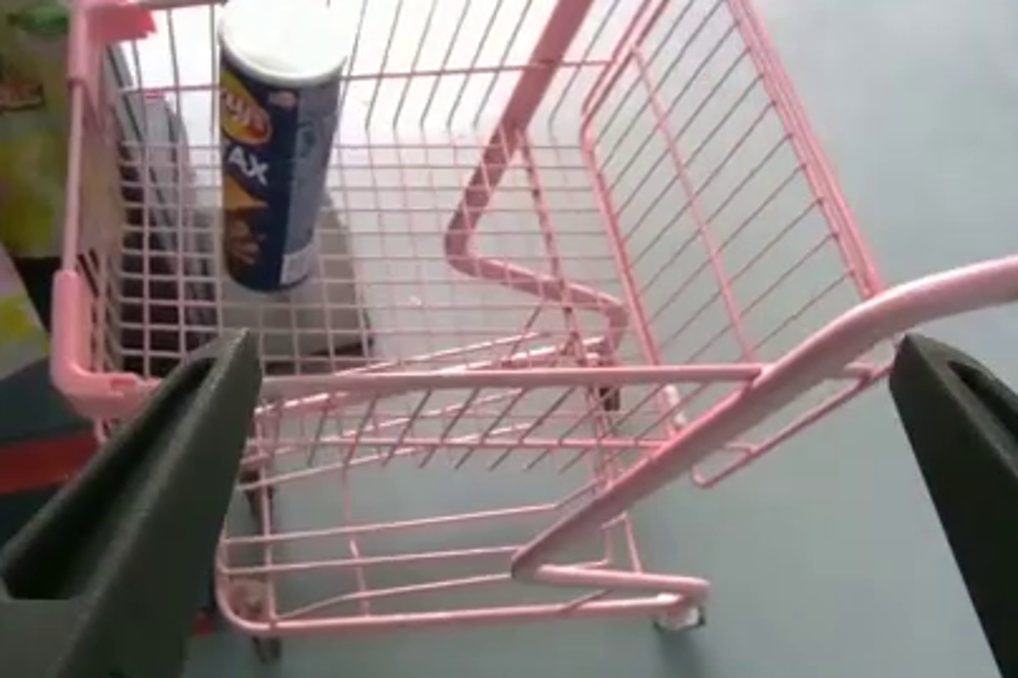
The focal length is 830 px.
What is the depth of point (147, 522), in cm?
8.5
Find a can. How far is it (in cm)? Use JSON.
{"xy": [285, 46], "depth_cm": 44.6}
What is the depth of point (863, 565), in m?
1.28
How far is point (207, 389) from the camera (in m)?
0.11
